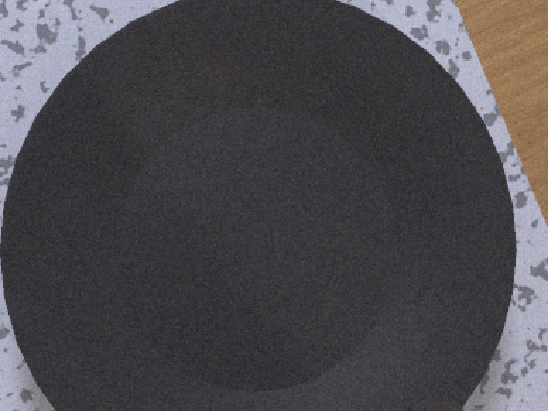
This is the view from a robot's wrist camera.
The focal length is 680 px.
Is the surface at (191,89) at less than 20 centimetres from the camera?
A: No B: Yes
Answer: A
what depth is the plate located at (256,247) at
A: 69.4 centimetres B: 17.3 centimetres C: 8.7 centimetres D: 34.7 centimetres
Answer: D
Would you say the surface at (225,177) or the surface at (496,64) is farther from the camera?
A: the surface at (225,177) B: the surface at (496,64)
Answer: B
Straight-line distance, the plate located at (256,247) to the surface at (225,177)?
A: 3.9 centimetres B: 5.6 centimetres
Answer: A
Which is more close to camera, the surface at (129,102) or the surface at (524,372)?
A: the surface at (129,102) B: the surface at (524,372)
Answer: A
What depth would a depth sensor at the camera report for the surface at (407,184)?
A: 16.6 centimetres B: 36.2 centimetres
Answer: B
